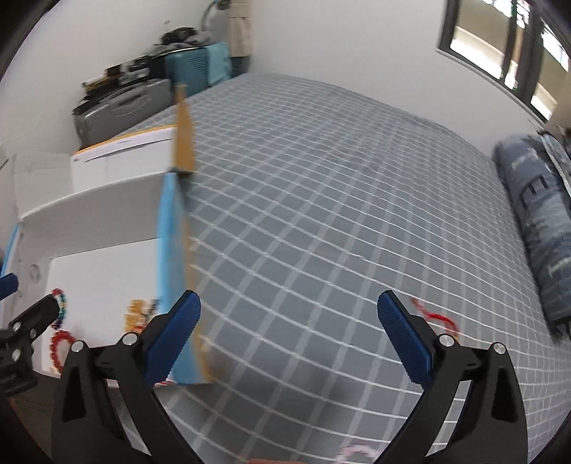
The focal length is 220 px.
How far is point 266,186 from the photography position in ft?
1.412

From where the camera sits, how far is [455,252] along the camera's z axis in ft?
1.245

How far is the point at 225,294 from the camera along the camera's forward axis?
27.0 cm

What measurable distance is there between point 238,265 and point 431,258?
13.71 inches

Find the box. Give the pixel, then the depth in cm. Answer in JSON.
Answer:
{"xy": [107, 228], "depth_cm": 25.2}

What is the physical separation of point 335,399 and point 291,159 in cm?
49.9

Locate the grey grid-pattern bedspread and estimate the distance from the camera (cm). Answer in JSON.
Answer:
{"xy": [339, 214], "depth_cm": 40.5}

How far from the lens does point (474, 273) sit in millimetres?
343

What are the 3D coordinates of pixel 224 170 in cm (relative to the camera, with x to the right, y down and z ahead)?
(-14.6, -13.5, 45.3)

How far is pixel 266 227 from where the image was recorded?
35.7 centimetres

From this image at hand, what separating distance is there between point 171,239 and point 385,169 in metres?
0.552

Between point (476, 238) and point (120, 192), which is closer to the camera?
point (120, 192)

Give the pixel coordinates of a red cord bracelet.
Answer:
[434, 316]

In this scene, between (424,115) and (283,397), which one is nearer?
(283,397)

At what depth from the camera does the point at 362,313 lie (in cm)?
27.2

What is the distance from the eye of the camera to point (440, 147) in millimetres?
692

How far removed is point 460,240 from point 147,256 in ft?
2.099

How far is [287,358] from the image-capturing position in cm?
22.7

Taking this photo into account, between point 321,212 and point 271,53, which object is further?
point 271,53

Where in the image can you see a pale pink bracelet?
(357, 450)

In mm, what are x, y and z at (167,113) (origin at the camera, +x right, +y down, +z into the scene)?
(-482, -464, 669)

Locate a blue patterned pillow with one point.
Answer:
(535,221)
